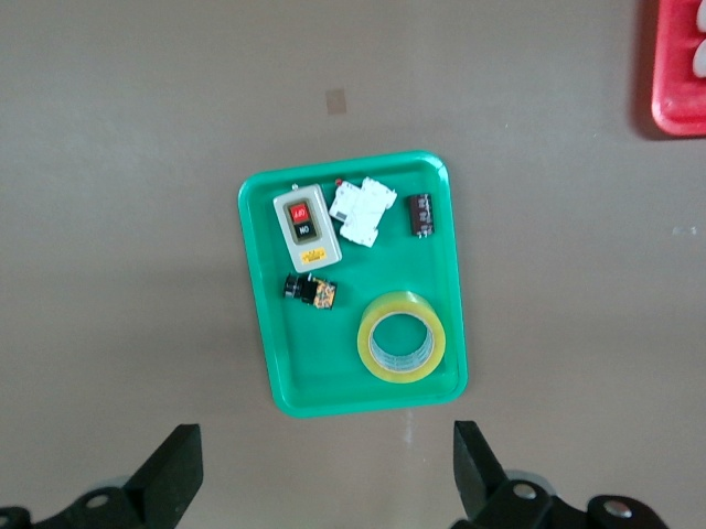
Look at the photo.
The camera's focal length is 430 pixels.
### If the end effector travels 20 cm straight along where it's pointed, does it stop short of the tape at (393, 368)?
yes

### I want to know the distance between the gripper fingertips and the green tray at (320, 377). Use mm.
445 mm

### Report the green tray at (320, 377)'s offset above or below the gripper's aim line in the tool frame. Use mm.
down 127 mm

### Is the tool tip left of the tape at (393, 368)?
yes

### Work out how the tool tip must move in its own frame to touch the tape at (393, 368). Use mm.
right 57 mm; down 98 mm; forward 377 mm

